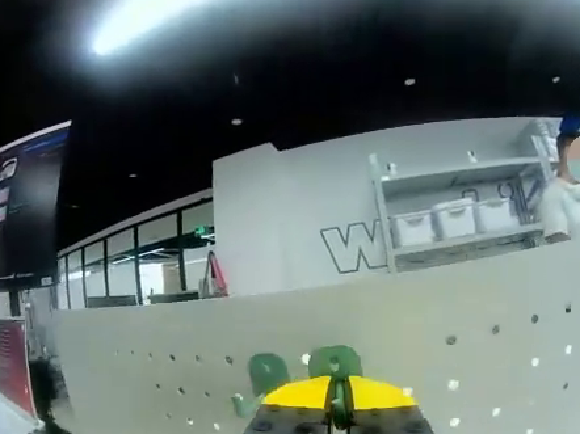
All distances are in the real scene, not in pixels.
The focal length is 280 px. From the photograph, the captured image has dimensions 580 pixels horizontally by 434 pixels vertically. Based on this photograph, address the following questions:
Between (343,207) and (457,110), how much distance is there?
163.3 centimetres

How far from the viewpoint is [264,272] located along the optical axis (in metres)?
2.717

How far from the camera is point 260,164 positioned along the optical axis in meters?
2.994

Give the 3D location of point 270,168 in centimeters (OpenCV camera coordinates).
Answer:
(-21.0, -51.9, 294.7)

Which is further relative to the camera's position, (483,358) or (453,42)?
(453,42)

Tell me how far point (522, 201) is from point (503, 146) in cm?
64.4

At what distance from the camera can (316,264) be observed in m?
2.666

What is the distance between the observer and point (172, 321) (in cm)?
17.1

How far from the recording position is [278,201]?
2845 millimetres

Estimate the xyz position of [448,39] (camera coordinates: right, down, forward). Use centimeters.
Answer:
(112.4, -142.8, 156.9)

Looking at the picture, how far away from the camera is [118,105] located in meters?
2.047

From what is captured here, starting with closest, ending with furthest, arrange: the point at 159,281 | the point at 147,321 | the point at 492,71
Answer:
the point at 147,321, the point at 492,71, the point at 159,281

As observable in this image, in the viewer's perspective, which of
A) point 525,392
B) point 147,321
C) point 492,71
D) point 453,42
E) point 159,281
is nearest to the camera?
point 525,392

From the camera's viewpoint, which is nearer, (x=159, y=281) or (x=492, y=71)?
(x=492, y=71)

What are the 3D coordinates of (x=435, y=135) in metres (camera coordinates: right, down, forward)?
(1.473, -0.896, 2.542)

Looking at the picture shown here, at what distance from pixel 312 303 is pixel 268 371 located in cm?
5.0

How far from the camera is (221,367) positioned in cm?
15.2

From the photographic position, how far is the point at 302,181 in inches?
113.98

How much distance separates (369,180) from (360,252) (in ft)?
2.388

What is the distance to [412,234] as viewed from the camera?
6.131 feet

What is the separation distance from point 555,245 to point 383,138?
2866mm

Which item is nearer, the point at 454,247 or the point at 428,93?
the point at 454,247

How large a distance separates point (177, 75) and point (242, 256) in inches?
72.56
